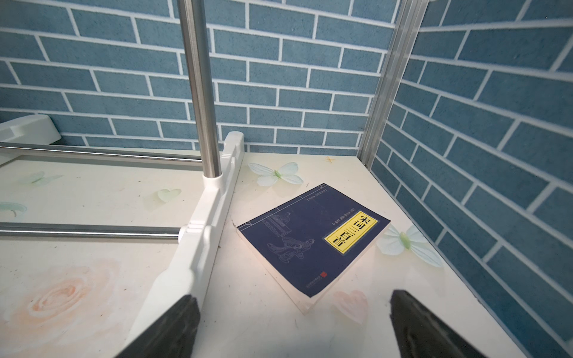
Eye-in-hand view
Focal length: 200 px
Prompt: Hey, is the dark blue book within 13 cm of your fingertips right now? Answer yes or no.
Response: no

